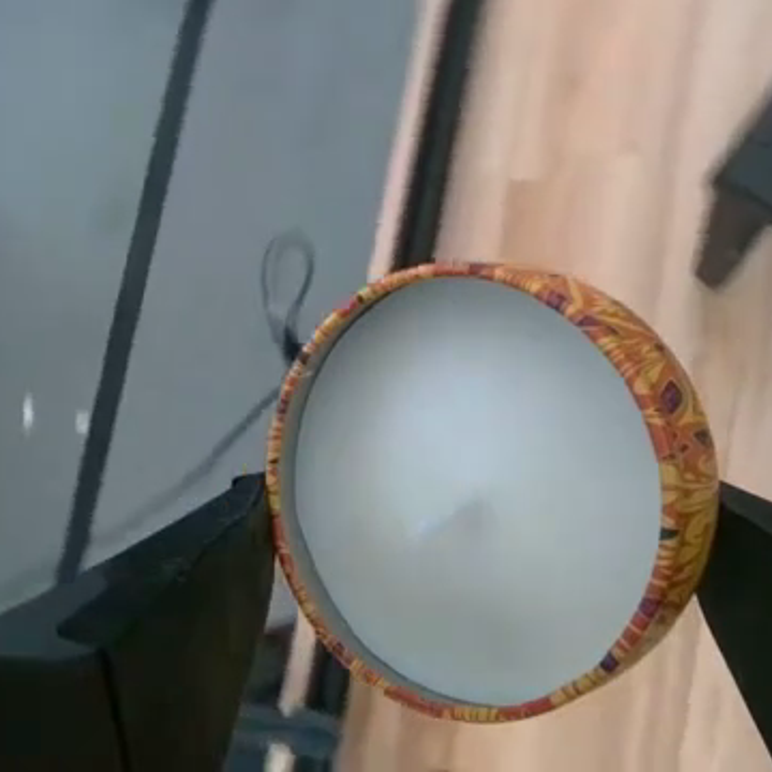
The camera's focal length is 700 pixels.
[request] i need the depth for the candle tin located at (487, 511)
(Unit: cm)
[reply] About 9.7 centimeters
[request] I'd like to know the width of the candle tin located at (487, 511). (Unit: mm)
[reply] About 62 millimeters
